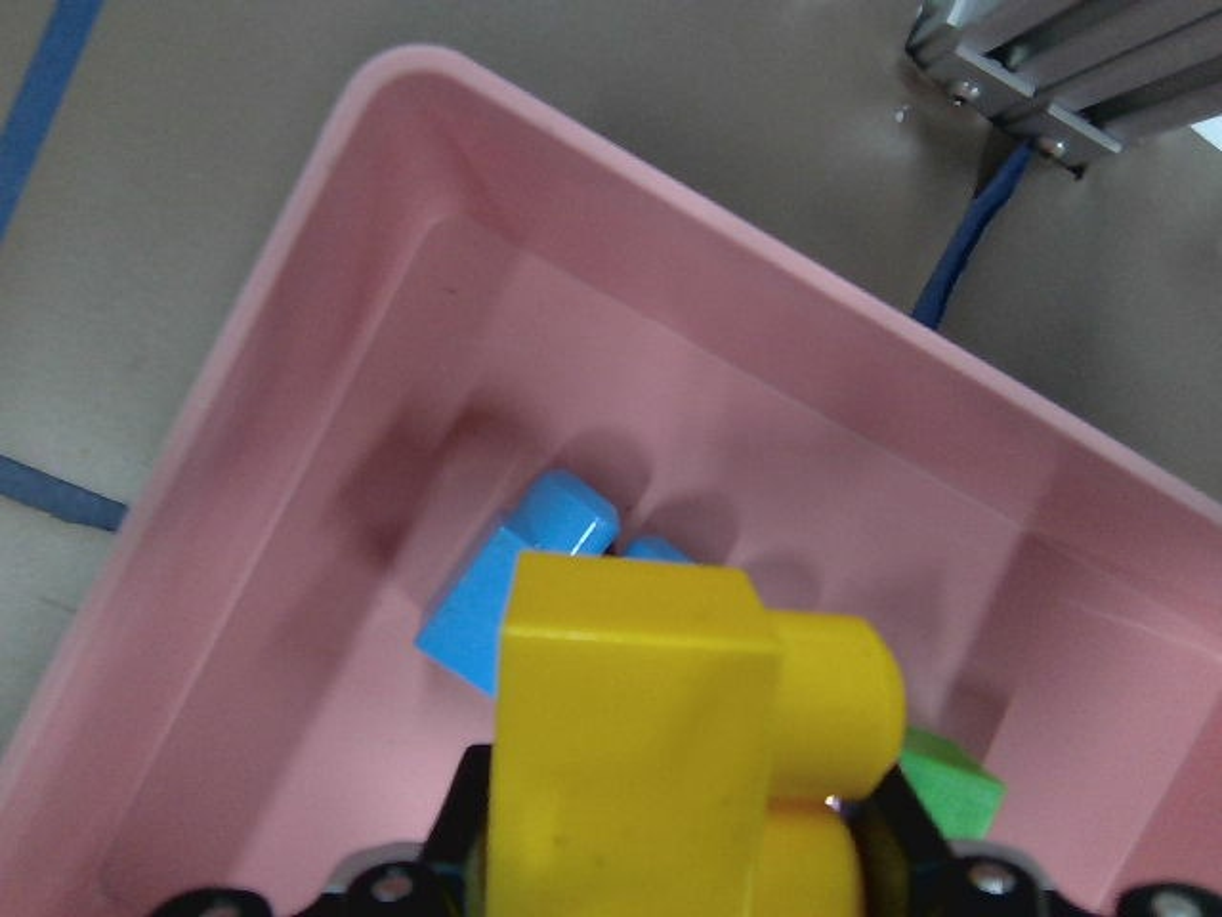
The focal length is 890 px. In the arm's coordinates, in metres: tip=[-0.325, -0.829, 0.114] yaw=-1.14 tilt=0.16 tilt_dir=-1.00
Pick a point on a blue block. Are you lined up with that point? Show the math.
Blue block: pixel (562, 516)
Going straight down, the gripper lands at: (684, 779)
Error right in the image ≈ -0.013 m
Error up in the image ≈ 0.038 m
Image right, in the arm's axes = (cos(yaw), sin(yaw)) = (cos(-1.14), sin(-1.14)) = (0.418, -0.909)
Image up, in the arm's axes = (-sin(yaw), cos(yaw)) = (0.909, 0.418)
Move = error right × image right + error up × image up = -0.013 × (0.418, -0.909) + 0.038 × (0.909, 0.418) = (0.029, 0.028) m
Target = tip + move = (-0.325, -0.829) + (0.029, 0.028) = (-0.296, -0.801) m
Length of the move = √(0.029² + 0.028²) = 0.040 m
Lined up (within 0.02 m)? 0.040 ≥ 0.02, so no
